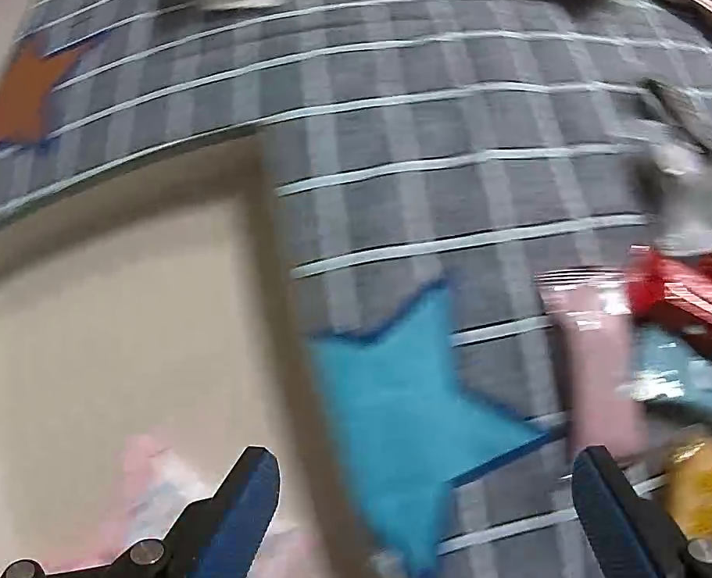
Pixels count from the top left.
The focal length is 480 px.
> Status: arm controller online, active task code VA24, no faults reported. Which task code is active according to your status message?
The active task code is VA24.
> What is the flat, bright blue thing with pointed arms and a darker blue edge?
It is a blue star-shaped piece.
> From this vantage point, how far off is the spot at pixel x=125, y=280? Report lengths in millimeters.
217
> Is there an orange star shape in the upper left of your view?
Yes, an orange star shape is at the upper left.
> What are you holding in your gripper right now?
Your gripper is open and does not appear to be holding anything.
